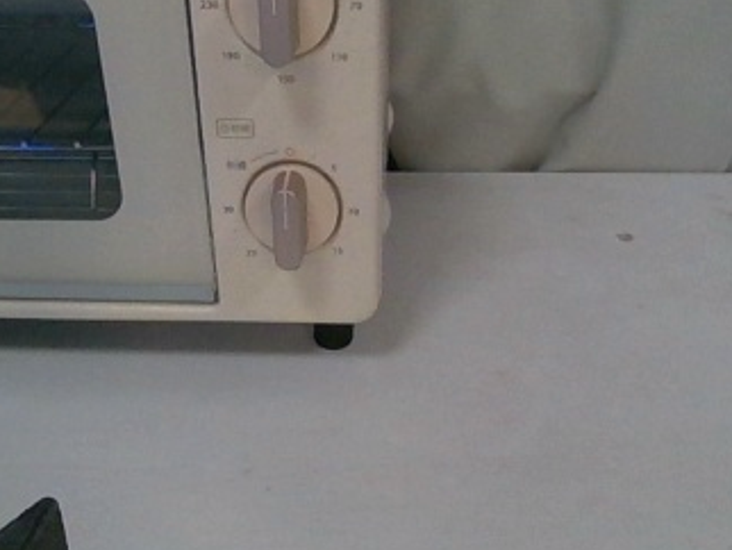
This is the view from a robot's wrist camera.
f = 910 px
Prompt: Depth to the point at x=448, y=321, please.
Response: Roughly 412 mm.

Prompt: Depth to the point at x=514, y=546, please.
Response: Roughly 293 mm.

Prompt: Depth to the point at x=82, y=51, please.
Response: Roughly 311 mm.

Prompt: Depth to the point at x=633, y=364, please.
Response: Roughly 384 mm.

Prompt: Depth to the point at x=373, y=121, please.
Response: Roughly 315 mm.

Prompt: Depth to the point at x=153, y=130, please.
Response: Roughly 321 mm.

